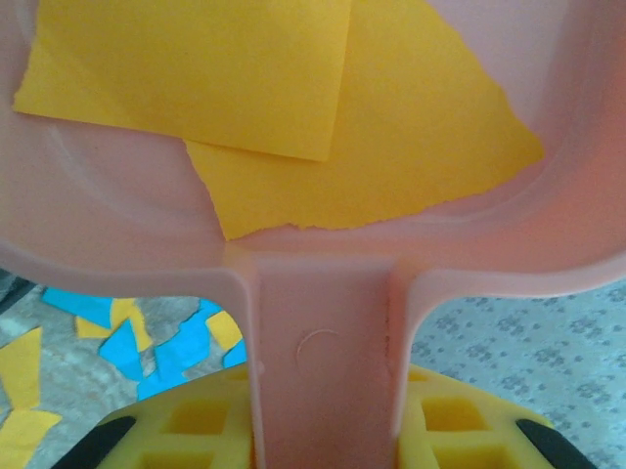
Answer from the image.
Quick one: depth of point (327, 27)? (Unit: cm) Its depth is about 8.2 cm.
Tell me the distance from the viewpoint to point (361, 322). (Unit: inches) About 2.4 in.
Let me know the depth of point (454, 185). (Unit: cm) That's 8.9 cm.
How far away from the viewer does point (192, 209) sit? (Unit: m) Its depth is about 0.089 m.
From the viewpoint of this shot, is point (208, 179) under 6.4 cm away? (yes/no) No.
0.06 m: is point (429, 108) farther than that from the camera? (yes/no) Yes.
